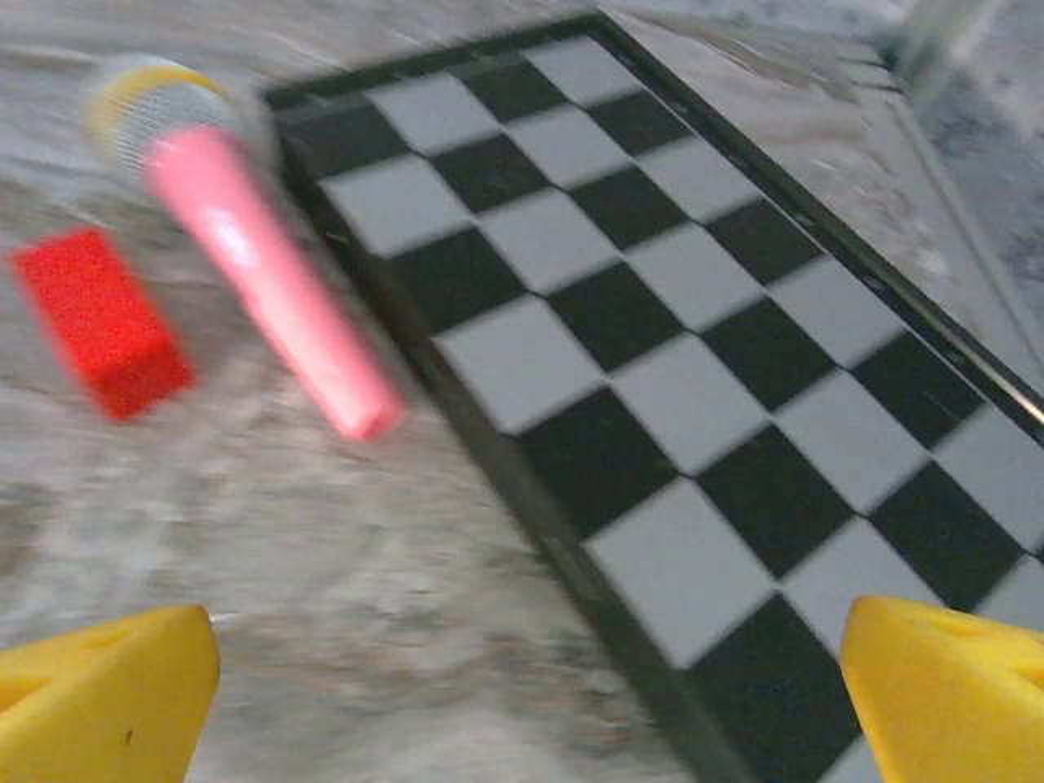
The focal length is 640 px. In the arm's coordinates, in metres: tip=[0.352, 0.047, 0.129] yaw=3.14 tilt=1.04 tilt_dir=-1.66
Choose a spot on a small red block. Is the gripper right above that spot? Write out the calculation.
Small red block: pixel (98, 318)
Where the gripper would land: (476, 726)
Error right in the picture ≈ -0.126 m
Error up in the picture ≈ 0.112 m
Picture right, in the arm's axes = (cos(yaw), sin(yaw)) = (cos(3.14), sin(3.14)) = (-1.000, 0.002)
Picture up, in the arm's axes = (-sin(yaw), cos(yaw)) = (-0.002, -1.000)
Move = error right × picture right + error up × picture up = -0.126 × (-1.000, 0.002) + 0.112 × (-0.002, -1.000) = (0.126, -0.112) m
Target = tip + move = (0.352, 0.047) + (0.126, -0.112) = (0.478, -0.065) m
Distance to move = √(0.126² + (-0.112)²) = 0.169 m
Lined up (within 0.02 m)? 0.169 ≥ 0.02, so no
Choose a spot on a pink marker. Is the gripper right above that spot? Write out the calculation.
Pink marker: pixel (269, 269)
Where the gripper would land: (476, 726)
Error right in the picture ≈ -0.078 m
Error up in the picture ≈ 0.138 m
Picture right, in the arm's axes = (cos(yaw), sin(yaw)) = (cos(3.14), sin(3.14)) = (-1.000, 0.002)
Picture up, in the arm's axes = (-sin(yaw), cos(yaw)) = (-0.002, -1.000)
Move = error right × picture right + error up × picture up = -0.078 × (-1.000, 0.002) + 0.138 × (-0.002, -1.000) = (0.078, -0.138) m
Target = tip + move = (0.352, 0.047) + (0.078, -0.138) = (0.430, -0.091) m
Distance to move = √(0.078² + (-0.138)²) = 0.159 m
Lined up (within 0.02 m)? 0.159 ≥ 0.02, so no
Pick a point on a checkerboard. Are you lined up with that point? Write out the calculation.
Checkerboard: pixel (685, 327)
Where the gripper would land: (476, 726)
Error right in the picture ≈ 0.068 m
Error up in the picture ≈ 0.121 m
Picture right, in the arm's axes = (cos(yaw), sin(yaw)) = (cos(3.14), sin(3.14)) = (-1.000, 0.002)
Picture up, in the arm's axes = (-sin(yaw), cos(yaw)) = (-0.002, -1.000)
Move = error right × picture right + error up × picture up = 0.068 × (-1.000, 0.002) + 0.121 × (-0.002, -1.000) = (-0.068, -0.121) m
Target = tip + move = (0.352, 0.047) + (-0.068, -0.121) = (0.284, -0.074) m
Distance to move = √((-0.068)² + (-0.121)²) = 0.139 m
Lined up (within 0.02 m)? 0.139 ≥ 0.02, so no
